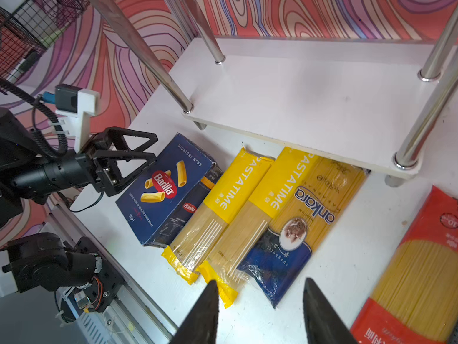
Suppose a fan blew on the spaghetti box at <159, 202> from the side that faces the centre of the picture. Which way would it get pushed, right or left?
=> left
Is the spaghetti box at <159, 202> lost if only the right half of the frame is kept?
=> yes
